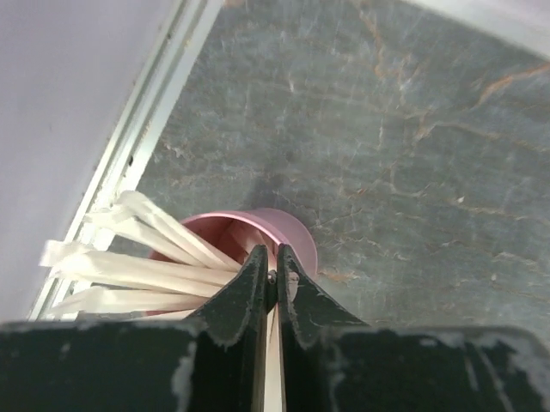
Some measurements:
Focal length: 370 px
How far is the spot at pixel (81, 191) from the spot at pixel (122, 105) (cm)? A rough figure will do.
roughly 12 centimeters

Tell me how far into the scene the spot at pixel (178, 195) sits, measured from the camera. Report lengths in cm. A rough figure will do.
Roughly 40 centimeters.

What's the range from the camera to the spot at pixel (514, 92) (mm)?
Close to 346 millimeters.

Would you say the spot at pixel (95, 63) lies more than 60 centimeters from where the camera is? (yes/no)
no

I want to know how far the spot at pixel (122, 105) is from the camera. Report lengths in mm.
425 millimeters or so.

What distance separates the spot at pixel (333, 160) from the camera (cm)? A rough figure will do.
Its depth is about 37 centimeters.

